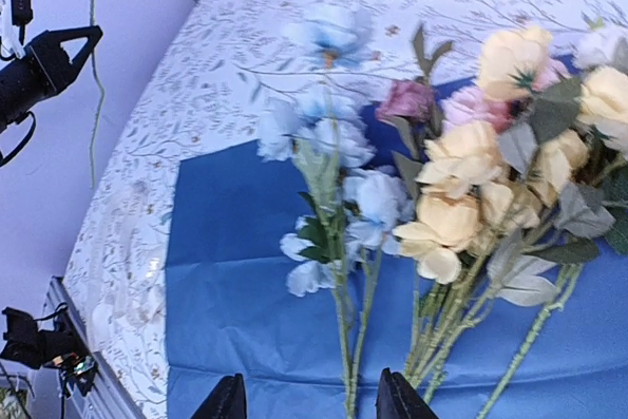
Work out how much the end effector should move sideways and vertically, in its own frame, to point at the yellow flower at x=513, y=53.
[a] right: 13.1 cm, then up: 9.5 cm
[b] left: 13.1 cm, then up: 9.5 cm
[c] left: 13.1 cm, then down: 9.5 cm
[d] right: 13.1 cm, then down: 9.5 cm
a
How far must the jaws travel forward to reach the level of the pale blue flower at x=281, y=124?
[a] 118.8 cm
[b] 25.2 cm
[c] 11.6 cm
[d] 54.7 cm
b
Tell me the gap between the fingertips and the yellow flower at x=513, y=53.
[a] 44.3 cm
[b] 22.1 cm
b
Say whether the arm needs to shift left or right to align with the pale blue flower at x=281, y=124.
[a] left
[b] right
a
